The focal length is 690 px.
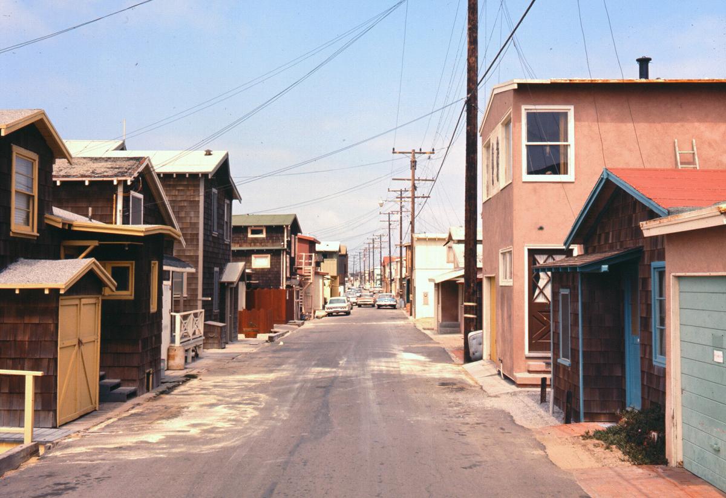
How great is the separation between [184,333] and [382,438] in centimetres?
1271

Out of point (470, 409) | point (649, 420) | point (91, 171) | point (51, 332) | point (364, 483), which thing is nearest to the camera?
point (364, 483)

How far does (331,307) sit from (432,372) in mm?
39510

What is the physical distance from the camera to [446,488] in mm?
7820

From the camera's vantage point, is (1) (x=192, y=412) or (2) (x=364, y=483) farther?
(1) (x=192, y=412)

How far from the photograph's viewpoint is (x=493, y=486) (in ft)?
25.9

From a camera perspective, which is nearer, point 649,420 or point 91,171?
point 649,420

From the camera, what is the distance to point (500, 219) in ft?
58.6

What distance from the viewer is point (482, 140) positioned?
2078 centimetres

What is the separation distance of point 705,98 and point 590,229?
20.5ft

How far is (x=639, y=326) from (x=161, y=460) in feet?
23.4

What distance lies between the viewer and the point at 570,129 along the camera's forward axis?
632 inches

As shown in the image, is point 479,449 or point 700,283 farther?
point 479,449

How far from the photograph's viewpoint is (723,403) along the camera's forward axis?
741 cm

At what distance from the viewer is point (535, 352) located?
16.2 m

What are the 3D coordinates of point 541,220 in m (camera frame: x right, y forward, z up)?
(4.18, 16.14, 0.66)

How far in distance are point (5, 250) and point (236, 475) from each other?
6094 mm

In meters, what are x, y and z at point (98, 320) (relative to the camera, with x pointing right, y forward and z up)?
(-5.07, 13.23, -1.37)

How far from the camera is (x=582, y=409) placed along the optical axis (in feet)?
37.1

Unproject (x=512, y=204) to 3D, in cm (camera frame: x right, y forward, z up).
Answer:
(352, 1627, 105)

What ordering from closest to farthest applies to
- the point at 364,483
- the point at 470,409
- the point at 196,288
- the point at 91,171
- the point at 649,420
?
the point at 364,483
the point at 649,420
the point at 470,409
the point at 91,171
the point at 196,288

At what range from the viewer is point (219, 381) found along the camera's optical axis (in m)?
17.5

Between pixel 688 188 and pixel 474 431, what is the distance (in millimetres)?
4927
